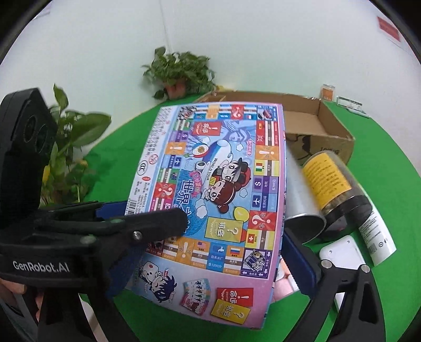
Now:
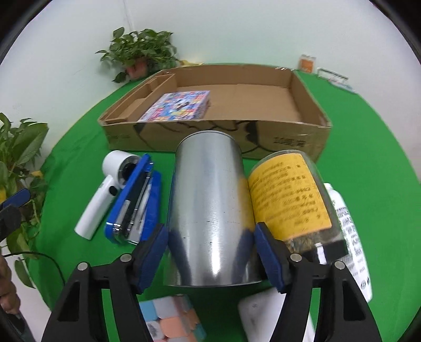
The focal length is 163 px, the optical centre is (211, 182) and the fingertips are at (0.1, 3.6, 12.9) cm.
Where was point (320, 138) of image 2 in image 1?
[348, 148]
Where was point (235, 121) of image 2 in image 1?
[297, 135]
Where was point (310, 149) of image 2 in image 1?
[342, 155]
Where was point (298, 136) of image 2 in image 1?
[334, 147]
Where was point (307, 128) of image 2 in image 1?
[339, 141]
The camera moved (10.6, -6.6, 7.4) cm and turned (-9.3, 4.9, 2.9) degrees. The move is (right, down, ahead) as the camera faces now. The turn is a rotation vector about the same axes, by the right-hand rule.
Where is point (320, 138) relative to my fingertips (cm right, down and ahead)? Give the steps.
In image 1: (348, 148)
Lens distortion: too large to triangulate
Depth ≈ 17.4 cm
Right of the camera ≈ 14.4 cm
Down from the camera ≈ -5.8 cm
Offset = (right, down, depth) - fingertips = (14.4, -5.8, 17.4) - (0.1, 3.6, 12.9) = (14.3, -9.4, 4.5) cm
Would closing now pinch that exact spot? no
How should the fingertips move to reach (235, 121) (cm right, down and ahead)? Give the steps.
In image 1: (297, 135)
Lens distortion: too large to triangulate
Depth ≈ 19.3 cm
Right of the camera ≈ 3.0 cm
Down from the camera ≈ -7.6 cm
Offset = (right, down, depth) - fingertips = (3.0, -7.6, 19.3) - (0.1, 3.6, 12.9) = (2.9, -11.2, 6.4) cm
Would closing now pinch that exact spot? no
